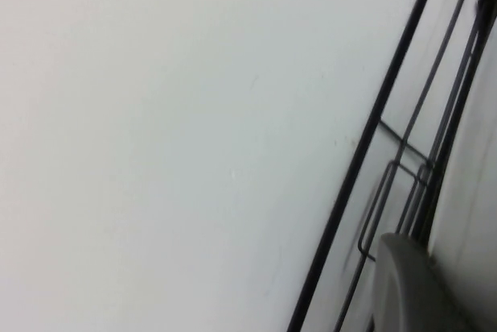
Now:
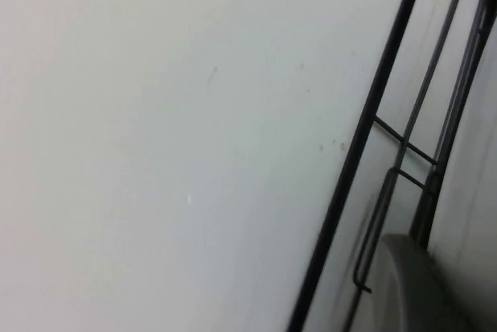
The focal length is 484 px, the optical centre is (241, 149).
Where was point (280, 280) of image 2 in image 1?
[298, 245]
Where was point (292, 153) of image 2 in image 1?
[312, 143]
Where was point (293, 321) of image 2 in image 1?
[307, 280]
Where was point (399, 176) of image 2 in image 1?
[398, 168]
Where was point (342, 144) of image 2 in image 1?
[353, 141]
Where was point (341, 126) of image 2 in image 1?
[352, 125]
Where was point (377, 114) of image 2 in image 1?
[382, 118]
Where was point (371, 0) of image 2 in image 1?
[380, 25]
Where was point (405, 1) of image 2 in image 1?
[408, 27]
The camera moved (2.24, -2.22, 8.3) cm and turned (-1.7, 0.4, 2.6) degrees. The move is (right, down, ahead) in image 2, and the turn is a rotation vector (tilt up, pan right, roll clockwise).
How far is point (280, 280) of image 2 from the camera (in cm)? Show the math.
In image 1: (298, 245)
Lens distortion: small
Without the rotation = (298, 245) rotated by (1.7, -0.4, -2.6) degrees = (298, 228)
Disparity in y = 228 - 280 = -52 px
Pixels from centre = 228 - 149 = 79 px
Depth = (focal length * move down - pixels from centre * move ahead) / disparity = (484 * (-2.22) - 79 * 8.3) / (-52) = (-1074.48 - 655.7) / (-52) = -1730.18 / (-52) = 33.3 cm
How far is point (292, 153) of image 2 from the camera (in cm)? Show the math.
In image 1: (312, 143)
Lens distortion: small
Without the rotation = (312, 143) rotated by (1.7, -0.4, -2.6) degrees = (308, 126)
Disparity in y = 126 - 153 = -27 px
Pixels from centre = 126 - 149 = -23 px
Depth = (focal length * move down - pixels from centre * move ahead) / disparity = (484 * (-2.22) - (-23) * 8.3) / (-27) = (-1074.48 - (-190.9)) / (-27) = -883.58 / (-27) = 32.7 cm
